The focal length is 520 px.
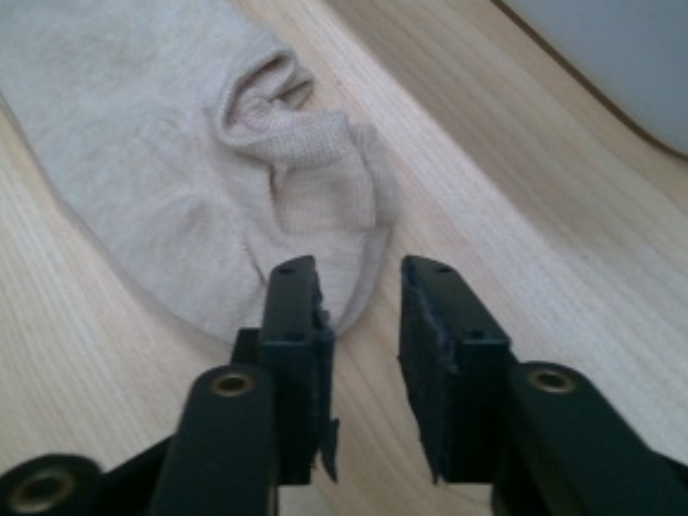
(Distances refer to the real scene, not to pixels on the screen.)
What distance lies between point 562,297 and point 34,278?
0.519 ft

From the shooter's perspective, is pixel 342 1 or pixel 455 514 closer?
pixel 455 514

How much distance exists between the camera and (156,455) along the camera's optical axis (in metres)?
0.064

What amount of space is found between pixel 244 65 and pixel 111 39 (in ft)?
0.182

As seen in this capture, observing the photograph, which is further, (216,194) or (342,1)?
(342,1)

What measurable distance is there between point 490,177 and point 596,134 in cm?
3.6

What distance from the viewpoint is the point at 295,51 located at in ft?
0.581

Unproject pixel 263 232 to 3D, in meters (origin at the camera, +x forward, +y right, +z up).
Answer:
(0.157, -0.024, 0.008)

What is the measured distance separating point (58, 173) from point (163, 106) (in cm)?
4.1

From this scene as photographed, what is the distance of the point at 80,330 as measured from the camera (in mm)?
150

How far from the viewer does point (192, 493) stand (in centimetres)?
5.0

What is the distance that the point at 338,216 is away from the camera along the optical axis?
0.157 meters

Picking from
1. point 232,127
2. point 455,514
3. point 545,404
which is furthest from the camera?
point 232,127

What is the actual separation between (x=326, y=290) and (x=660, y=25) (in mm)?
109

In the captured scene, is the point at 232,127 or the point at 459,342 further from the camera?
the point at 232,127

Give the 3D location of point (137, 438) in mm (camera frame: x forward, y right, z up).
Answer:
(141, -58, -50)

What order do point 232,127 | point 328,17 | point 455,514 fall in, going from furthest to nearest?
1. point 328,17
2. point 232,127
3. point 455,514

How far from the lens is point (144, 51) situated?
0.179 m

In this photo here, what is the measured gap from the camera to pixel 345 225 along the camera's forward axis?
15.7 cm

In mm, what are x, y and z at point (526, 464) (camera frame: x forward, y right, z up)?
(65, 22, -25)

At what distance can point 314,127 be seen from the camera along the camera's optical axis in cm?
14.8

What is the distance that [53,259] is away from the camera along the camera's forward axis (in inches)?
6.16

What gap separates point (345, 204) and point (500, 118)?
5.9 cm
